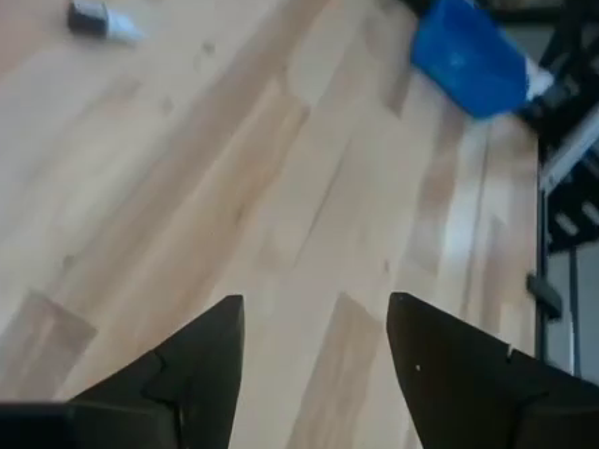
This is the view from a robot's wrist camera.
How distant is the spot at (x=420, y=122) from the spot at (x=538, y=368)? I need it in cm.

About 46.2 centimeters.

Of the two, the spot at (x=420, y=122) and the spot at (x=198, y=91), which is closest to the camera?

the spot at (x=198, y=91)

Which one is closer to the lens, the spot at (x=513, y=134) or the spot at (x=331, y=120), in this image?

Closer: the spot at (x=331, y=120)

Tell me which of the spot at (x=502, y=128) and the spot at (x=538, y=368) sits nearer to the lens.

The spot at (x=538, y=368) is closer to the camera.

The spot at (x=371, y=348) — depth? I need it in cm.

Around 33.1 centimeters.

